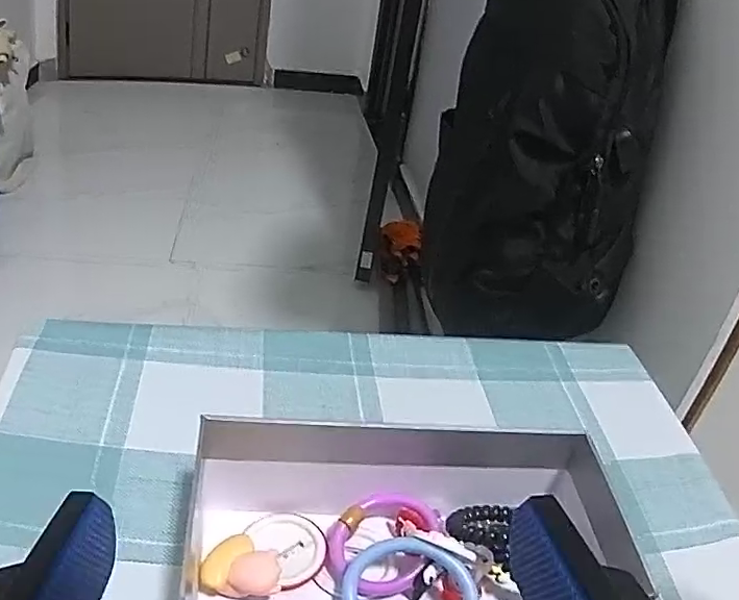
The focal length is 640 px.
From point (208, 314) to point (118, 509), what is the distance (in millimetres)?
883

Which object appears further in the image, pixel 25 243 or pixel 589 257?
pixel 25 243

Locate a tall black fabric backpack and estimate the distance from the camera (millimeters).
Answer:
(549, 146), 532 millimeters

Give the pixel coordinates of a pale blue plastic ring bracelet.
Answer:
(383, 573)

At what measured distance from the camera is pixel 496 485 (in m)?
0.303

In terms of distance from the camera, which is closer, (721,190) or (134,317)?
(721,190)

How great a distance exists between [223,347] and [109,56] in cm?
233.4

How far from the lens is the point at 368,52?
2.440 metres

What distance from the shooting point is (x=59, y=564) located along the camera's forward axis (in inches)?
3.17

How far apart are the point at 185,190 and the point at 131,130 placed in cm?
48.0

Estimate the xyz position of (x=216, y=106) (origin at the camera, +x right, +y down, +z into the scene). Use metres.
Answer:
(-0.532, -0.694, 2.169)

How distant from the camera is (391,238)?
1304mm

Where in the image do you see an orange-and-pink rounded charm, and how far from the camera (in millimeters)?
(244, 570), 243 millimeters

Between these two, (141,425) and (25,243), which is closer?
(141,425)

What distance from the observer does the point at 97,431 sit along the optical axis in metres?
0.317

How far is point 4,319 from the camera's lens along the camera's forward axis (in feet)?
3.339

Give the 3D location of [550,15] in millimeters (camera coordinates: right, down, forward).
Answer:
(161, -247, 504)

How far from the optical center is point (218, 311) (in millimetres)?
1153

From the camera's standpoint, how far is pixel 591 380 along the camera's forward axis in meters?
0.432

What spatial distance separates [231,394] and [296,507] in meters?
0.095
